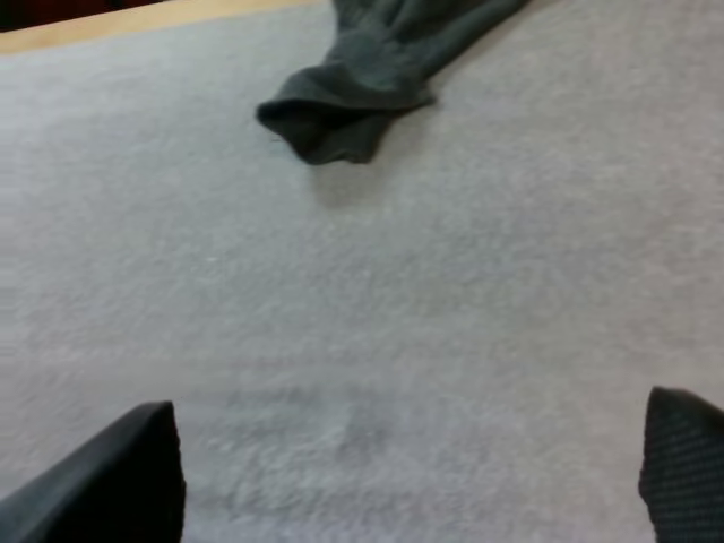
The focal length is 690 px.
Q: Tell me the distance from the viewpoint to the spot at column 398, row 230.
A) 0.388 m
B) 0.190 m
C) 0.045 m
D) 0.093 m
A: A)
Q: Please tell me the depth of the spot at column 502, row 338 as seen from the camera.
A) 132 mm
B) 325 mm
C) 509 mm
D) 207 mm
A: B)
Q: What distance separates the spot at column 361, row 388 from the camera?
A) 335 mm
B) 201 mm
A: A)
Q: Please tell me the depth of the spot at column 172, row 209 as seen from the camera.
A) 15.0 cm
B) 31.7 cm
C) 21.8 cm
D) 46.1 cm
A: D)
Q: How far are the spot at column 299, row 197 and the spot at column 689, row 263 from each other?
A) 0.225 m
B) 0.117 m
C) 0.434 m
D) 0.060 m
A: A)
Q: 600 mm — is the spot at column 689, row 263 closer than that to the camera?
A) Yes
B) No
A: A)
